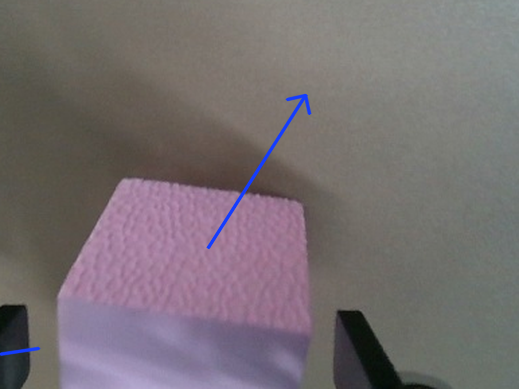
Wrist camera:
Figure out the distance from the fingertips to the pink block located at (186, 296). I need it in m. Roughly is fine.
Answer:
0.05 m
